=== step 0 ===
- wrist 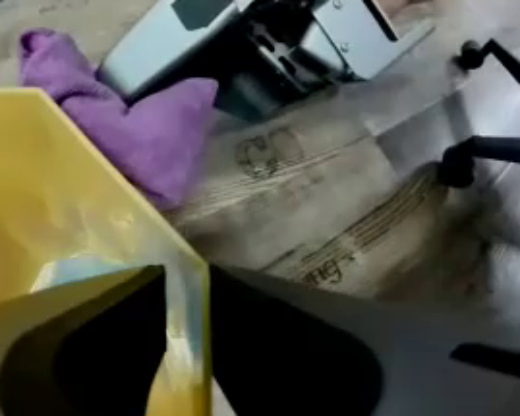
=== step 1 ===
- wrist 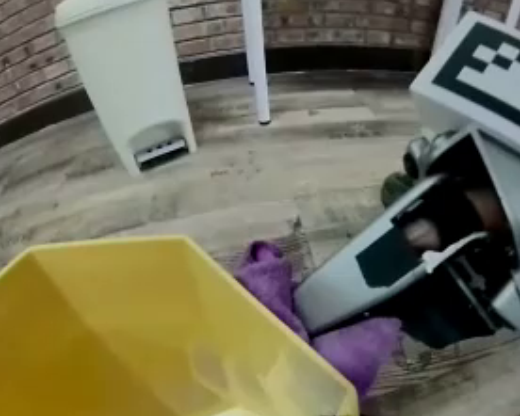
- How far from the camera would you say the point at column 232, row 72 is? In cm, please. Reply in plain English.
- Measured from the camera, the point at column 232, row 72 is 114.3cm away.
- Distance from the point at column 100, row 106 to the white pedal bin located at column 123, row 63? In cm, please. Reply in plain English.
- The white pedal bin located at column 123, row 63 and the point at column 100, row 106 sit about 10.7cm from each other.
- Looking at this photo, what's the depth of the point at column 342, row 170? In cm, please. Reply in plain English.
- The point at column 342, row 170 is at a depth of 62.9cm.
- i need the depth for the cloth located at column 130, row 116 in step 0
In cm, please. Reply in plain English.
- The depth at the cloth located at column 130, row 116 in step 0 is 11.3cm.
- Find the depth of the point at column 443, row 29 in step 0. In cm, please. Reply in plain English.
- The picture puts the point at column 443, row 29 in step 0 at a depth of 67.7cm.
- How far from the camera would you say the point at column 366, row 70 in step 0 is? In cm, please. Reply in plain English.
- The point at column 366, row 70 in step 0 has a depth from the camera of 14.0cm.
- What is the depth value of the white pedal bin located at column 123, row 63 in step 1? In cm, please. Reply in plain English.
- The camera sees the white pedal bin located at column 123, row 63 in step 1 at a depth of 55.2cm.
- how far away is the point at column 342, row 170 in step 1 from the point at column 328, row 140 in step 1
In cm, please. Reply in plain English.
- Straight-line distance, the point at column 328, row 140 in step 1 to the point at column 342, row 170 in step 1: 13.5cm.
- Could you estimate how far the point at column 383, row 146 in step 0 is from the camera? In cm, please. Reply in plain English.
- The z-distance from the camera to the point at column 383, row 146 in step 0 is 49.0cm.
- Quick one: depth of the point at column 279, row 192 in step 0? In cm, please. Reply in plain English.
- Measured from the camera, the point at column 279, row 192 in step 0 is 42.0cm away.
